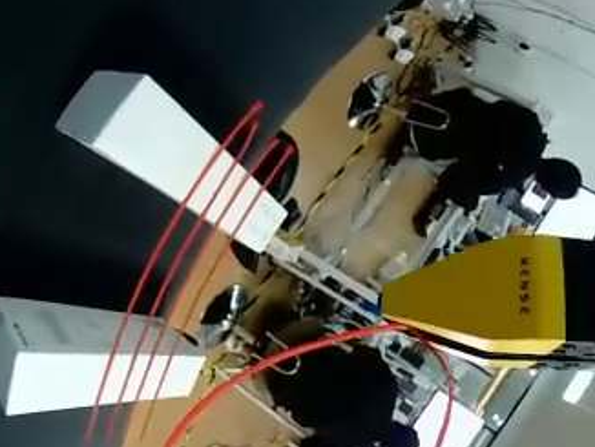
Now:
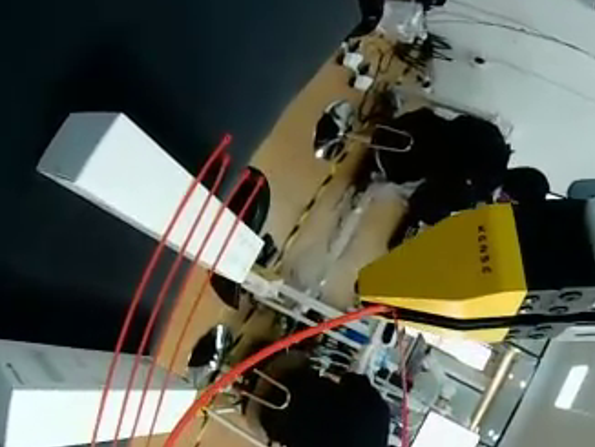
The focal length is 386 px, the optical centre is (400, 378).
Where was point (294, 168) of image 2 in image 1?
[326, 136]
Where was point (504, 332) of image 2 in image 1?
[530, 363]
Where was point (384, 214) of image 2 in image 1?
[412, 188]
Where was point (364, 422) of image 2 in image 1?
[371, 396]
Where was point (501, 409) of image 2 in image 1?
[508, 395]
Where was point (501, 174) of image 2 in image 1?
[534, 162]
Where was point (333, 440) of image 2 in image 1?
[338, 411]
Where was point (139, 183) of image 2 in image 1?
[161, 148]
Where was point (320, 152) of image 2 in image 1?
[353, 121]
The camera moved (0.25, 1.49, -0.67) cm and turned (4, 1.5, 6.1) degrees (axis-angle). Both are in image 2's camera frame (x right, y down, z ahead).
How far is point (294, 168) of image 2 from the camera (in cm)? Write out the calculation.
Same point in image 1: (326, 136)
Lens distortion: too large to triangulate
Estimated depth ≈ 170.6 cm
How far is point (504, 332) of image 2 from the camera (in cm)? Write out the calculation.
Same point in image 1: (530, 363)
Lens distortion: small
Without the rotation = (530, 363) rotated by (-4, -1.5, -6.1) degrees = (518, 377)
Disparity in y = 377 − 332 = 45 px
Pixels from centre = 377 − 378 = -1 px
Depth = (focal length × move down − pixels from centre × move ahead) ÷ disparity = (386 × 1.49 − (-1) × (-0.67)) ÷ 45 = (575.14 − 0.67) ÷ 45 = 574.47 ÷ 45 = 12.8 cm
